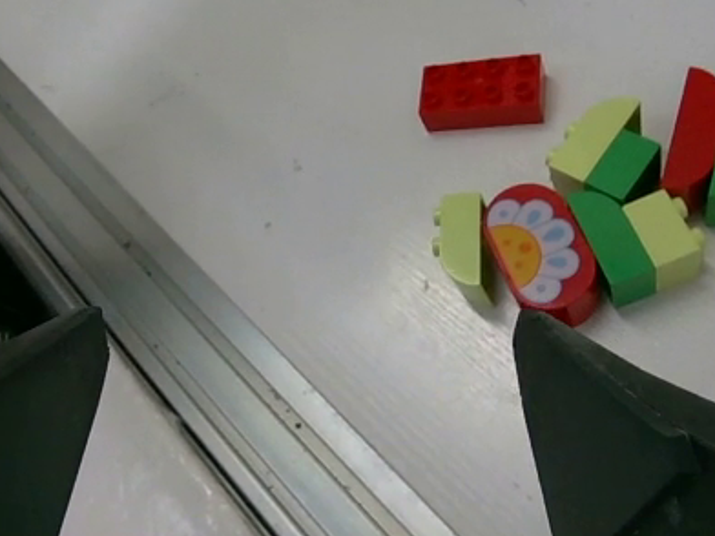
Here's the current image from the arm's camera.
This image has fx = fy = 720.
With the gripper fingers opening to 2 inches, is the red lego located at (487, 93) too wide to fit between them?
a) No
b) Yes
a
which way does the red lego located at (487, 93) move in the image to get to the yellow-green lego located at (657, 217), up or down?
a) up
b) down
b
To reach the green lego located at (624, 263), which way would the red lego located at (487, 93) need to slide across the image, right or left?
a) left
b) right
b
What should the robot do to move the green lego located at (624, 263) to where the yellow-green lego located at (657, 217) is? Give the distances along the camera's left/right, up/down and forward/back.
0.6 inches to the right / 0.8 inches up / 0.1 inches forward
